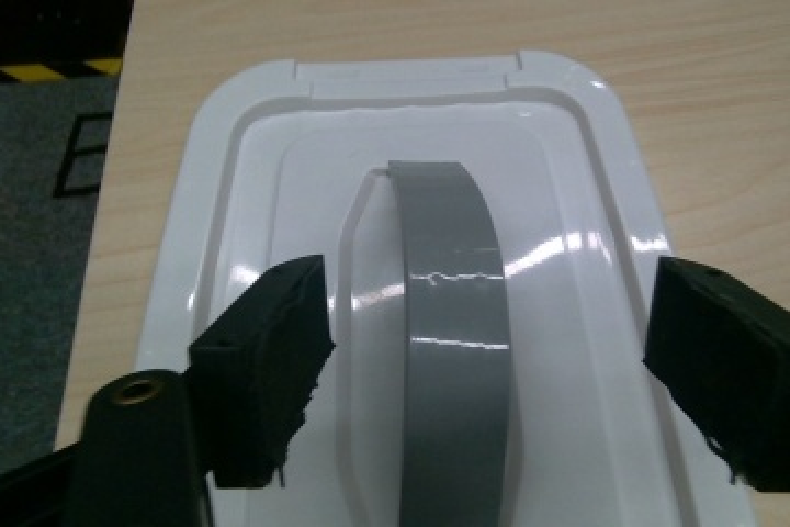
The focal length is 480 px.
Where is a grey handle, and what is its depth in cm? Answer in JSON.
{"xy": [450, 273], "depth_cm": 11.8}
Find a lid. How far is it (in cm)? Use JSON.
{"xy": [255, 165], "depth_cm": 17.8}
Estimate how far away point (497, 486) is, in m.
0.108
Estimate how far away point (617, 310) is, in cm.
15.7
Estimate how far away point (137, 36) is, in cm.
21.4
